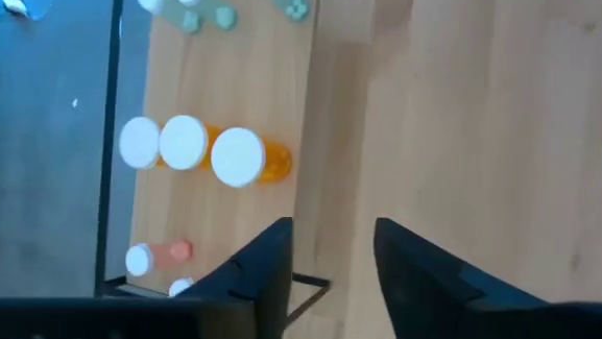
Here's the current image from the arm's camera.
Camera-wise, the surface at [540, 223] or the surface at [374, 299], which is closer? The surface at [540, 223]
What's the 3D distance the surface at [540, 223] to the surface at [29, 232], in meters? 2.399 m
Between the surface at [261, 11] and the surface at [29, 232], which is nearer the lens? The surface at [261, 11]
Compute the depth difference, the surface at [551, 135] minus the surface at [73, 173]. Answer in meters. -1.427 m
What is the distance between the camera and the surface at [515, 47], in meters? 0.376 m
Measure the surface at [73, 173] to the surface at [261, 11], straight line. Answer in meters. 1.877 m
